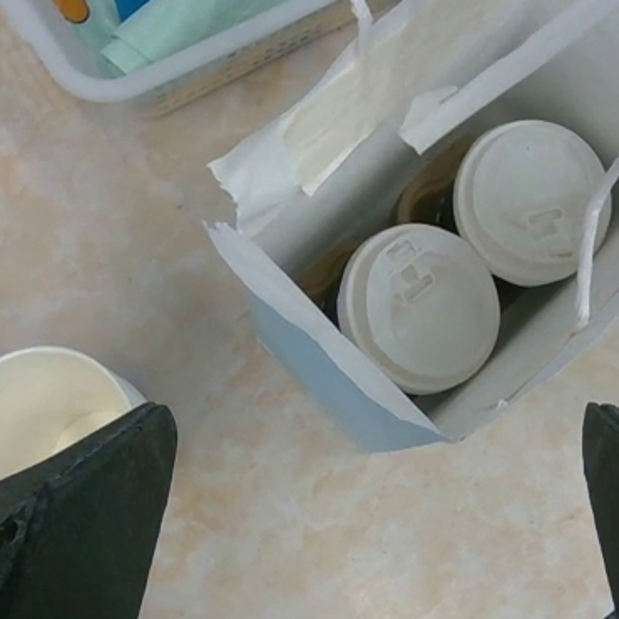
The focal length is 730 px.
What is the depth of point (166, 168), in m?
0.522
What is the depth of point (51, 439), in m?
0.411
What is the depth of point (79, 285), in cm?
49.8
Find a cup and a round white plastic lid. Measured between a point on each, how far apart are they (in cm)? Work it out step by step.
Cup: pixel (42, 395), depth ≈ 37.4 cm
Round white plastic lid: pixel (529, 173), depth ≈ 38.8 cm
Difference across the image ≈ 28.1 cm
Depth difference = 38.8 − 37.4 = 1.4 cm
Distance = √(difference across the image² + depth difference²) = √(28.1² + 1.4²) = 28.1 cm
